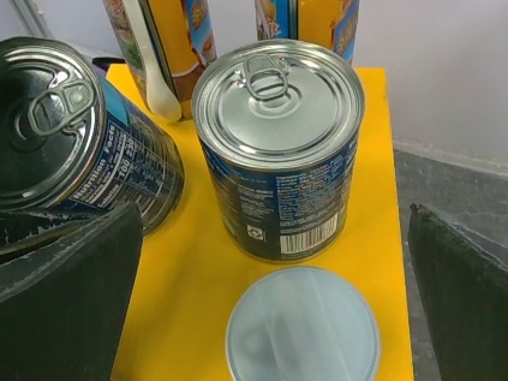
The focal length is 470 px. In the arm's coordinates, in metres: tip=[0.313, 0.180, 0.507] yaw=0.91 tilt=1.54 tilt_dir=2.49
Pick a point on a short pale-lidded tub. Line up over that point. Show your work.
Short pale-lidded tub: at (304, 347)
Going straight down, the gripper lands at: (281, 310)
Offset right in the image: about 0.009 m
Offset up in the image: about -0.017 m
Image right, in the arm's axes = (cos(yaw), sin(yaw)) = (cos(0.91), sin(0.91)) = (0.614, 0.790)
Image up, in the arm's axes = (-sin(yaw), cos(yaw)) = (-0.790, 0.614)
Move = offset right * image right + offset up * image up = 0.009 * (0.614, 0.790) + (-0.017) * (-0.790, 0.614) = (0.019, -0.003) m
New position = tip + move = (0.313, 0.180) + (0.019, -0.003) = (0.332, 0.177) m
Length of the move = sqrt(0.019^2 + (-0.003)^2) = 0.019 m
Lined up already (within 0.02 m)? 0.019 < 0.02, so yes
